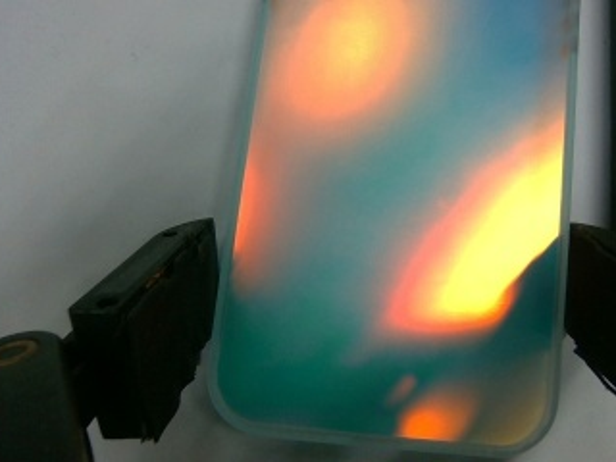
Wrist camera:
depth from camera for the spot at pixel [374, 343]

8.4 cm

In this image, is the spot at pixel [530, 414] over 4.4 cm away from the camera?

Yes

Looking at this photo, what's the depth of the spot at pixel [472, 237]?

8.4 cm

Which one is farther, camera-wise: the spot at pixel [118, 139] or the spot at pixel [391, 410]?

The spot at pixel [118, 139]

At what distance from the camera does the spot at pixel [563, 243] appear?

8.1 cm

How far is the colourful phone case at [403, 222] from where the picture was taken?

8.6 cm

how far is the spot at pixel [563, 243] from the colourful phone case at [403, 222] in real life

3.3 cm

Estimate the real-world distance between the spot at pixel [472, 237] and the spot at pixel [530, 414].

3.8 cm

